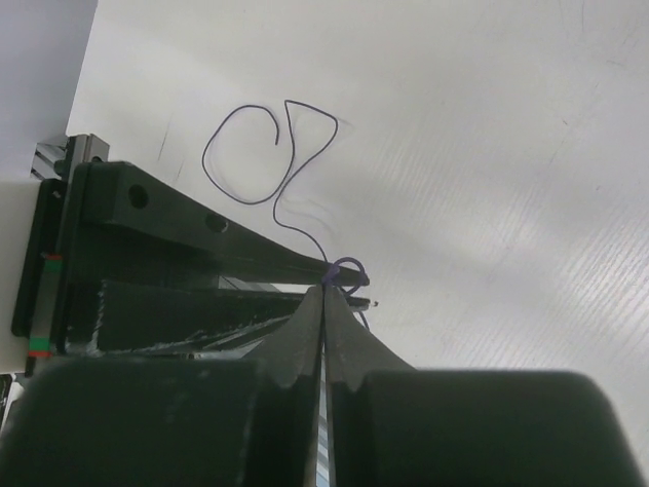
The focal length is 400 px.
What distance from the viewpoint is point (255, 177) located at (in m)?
0.401

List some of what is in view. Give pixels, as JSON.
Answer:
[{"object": "cable", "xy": [345, 272]}]

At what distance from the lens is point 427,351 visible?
31.8cm

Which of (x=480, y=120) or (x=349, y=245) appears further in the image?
(x=349, y=245)

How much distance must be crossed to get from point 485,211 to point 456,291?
0.210 ft

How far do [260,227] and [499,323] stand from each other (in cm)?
23.3

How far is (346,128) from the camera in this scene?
0.349 metres

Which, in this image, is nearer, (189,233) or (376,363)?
(376,363)

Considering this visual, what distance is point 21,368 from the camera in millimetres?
123

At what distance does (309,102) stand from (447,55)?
0.125m

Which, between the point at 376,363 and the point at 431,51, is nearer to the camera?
the point at 376,363

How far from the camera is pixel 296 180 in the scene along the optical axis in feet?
1.234

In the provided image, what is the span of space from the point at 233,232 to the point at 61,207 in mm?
56

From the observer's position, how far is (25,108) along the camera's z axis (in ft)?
1.881

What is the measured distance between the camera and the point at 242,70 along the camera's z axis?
40.7 centimetres

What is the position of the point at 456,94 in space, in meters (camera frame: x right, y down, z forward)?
(0.100, -0.113, 0.303)

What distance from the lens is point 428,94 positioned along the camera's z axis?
314 millimetres

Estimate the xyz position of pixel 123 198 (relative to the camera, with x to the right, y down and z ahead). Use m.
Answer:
(-0.060, -0.013, 0.120)
